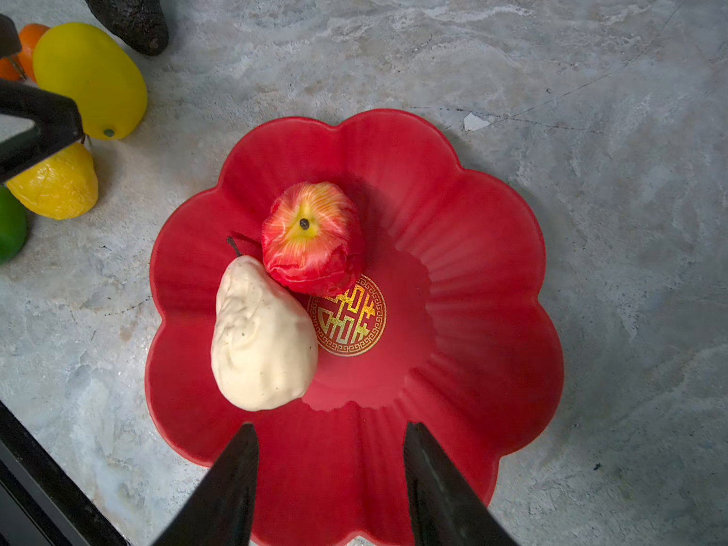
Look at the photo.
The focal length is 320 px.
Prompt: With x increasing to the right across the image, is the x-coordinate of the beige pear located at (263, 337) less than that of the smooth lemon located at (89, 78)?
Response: No

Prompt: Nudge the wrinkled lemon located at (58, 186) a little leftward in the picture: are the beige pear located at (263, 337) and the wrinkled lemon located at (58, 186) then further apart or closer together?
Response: Further apart

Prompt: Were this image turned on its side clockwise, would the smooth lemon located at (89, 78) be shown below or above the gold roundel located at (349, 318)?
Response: Above

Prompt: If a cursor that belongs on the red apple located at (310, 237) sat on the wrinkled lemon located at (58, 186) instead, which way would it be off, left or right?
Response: Left

